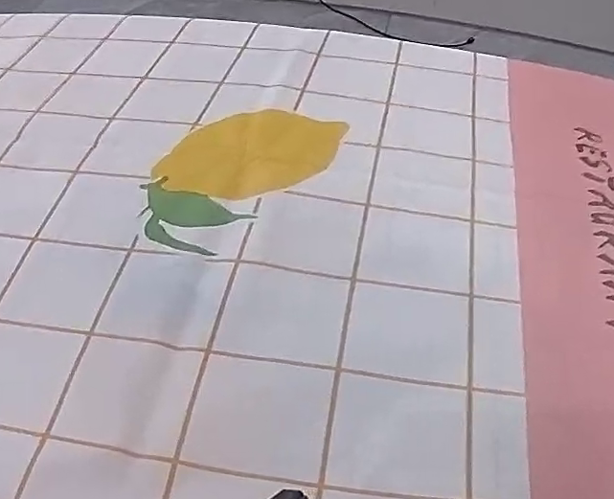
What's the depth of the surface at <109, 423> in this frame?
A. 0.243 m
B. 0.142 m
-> A. 0.243 m
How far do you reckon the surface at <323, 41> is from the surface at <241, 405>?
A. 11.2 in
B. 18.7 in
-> A. 11.2 in
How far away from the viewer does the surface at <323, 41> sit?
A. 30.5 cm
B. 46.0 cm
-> B. 46.0 cm
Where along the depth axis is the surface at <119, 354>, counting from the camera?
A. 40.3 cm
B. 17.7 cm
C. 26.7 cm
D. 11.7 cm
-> C. 26.7 cm
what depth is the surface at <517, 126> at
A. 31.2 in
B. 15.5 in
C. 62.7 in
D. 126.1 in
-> B. 15.5 in
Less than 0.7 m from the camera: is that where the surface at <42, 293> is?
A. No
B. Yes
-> B. Yes
